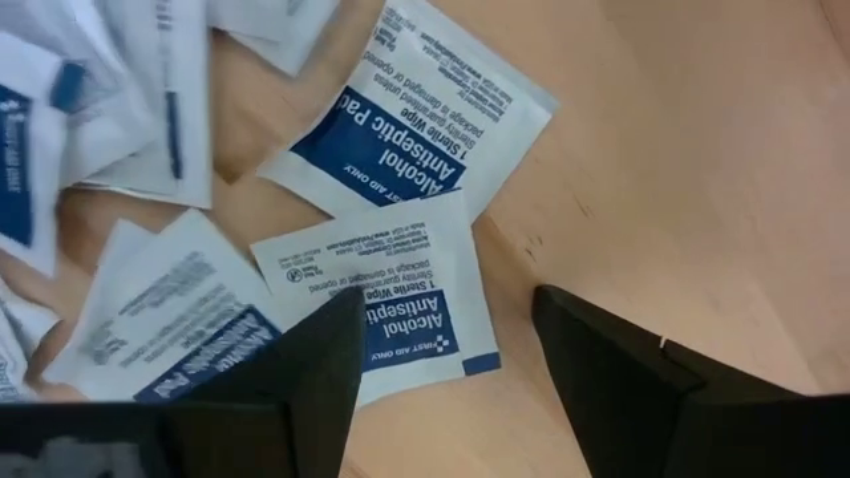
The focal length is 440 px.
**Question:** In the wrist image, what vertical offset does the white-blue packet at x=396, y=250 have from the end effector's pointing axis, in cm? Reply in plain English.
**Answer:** The vertical component of the white-blue packet at x=396, y=250's offset from the gripper axis, in the wrist image, is 2.2 centimetres up.

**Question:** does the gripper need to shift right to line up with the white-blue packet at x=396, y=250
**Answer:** No

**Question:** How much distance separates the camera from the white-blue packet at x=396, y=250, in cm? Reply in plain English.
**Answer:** The distance from the camera to the white-blue packet at x=396, y=250 is 8.8 centimetres.

